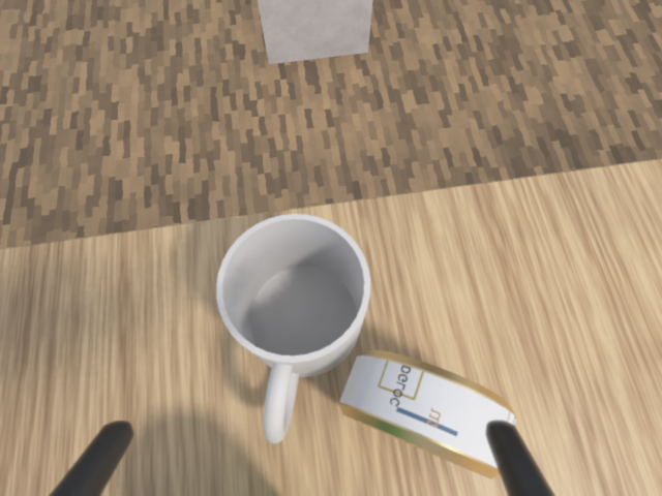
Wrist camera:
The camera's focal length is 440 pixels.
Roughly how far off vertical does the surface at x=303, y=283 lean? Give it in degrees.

90

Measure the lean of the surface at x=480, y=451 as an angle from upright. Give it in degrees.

61

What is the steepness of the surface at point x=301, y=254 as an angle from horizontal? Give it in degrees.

90

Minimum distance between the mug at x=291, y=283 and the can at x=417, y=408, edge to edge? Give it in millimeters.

6

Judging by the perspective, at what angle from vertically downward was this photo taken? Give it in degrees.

21

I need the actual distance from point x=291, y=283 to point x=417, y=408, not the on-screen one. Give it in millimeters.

130

